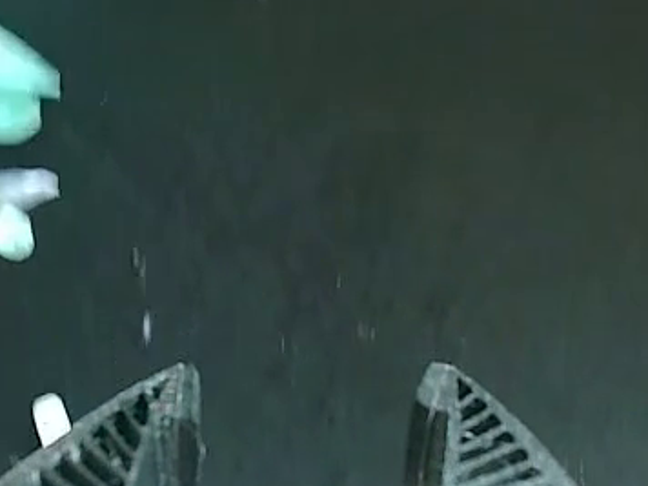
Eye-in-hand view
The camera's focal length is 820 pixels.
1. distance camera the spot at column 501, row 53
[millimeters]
approximately 382 millimeters
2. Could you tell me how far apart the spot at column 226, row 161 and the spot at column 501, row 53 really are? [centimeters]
approximately 13.4 centimeters
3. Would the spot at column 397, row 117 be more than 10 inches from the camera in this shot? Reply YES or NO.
YES
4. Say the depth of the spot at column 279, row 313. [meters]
approximately 0.334 meters
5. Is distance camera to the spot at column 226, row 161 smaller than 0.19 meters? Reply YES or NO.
NO
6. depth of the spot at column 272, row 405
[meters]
approximately 0.326 meters
